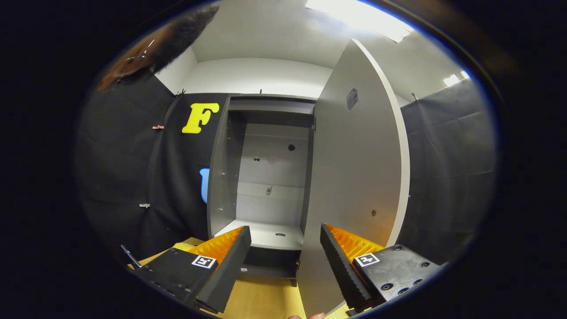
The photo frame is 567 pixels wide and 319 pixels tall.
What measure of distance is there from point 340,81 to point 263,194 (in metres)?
0.652

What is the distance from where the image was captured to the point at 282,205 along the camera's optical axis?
720 millimetres

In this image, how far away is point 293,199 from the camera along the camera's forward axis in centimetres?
72.9

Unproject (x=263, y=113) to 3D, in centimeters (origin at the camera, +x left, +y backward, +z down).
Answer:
(8.4, -53.1, -22.2)

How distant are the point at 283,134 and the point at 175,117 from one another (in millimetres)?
765

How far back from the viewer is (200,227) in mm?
688

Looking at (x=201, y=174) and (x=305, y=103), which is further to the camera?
(x=201, y=174)

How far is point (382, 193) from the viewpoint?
0.123m

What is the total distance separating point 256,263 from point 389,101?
2.803 feet

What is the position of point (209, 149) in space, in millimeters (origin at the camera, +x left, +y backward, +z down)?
(468, -804, -92)

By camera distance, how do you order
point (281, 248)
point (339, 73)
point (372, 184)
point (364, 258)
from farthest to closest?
1. point (281, 248)
2. point (339, 73)
3. point (372, 184)
4. point (364, 258)

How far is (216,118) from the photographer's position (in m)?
0.850

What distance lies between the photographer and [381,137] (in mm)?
134

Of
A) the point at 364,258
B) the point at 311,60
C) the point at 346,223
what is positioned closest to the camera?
the point at 364,258

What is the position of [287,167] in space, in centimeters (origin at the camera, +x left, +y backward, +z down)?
(-1.5, -74.9, 2.6)

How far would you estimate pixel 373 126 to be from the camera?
14.9 cm

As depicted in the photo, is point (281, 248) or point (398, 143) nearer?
point (398, 143)

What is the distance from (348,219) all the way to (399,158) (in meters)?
0.133

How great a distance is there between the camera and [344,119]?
0.237 m

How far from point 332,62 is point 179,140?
169.6 centimetres

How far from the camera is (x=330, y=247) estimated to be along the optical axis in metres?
0.101

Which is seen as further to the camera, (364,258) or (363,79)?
(363,79)

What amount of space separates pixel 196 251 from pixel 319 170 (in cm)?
35.2
